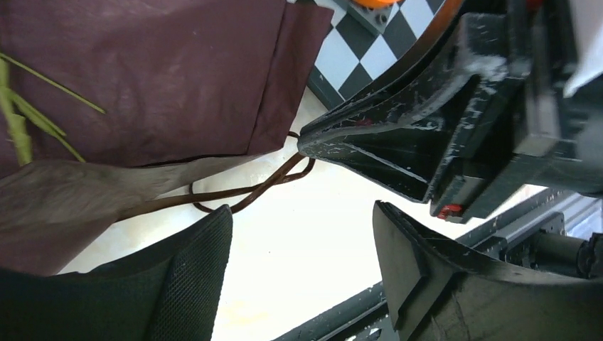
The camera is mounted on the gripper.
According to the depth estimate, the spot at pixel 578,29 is 7.9 centimeters from the camera.
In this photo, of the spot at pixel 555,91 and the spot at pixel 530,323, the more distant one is the spot at pixel 555,91.
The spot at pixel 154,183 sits 19.1 centimeters from the camera.
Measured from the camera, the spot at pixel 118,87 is 18.2 centimeters away.
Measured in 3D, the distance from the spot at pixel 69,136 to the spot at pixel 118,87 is 3.9 centimeters.
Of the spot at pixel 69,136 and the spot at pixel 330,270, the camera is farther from the spot at pixel 330,270.
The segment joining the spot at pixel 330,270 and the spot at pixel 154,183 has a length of 17.6 centimeters.
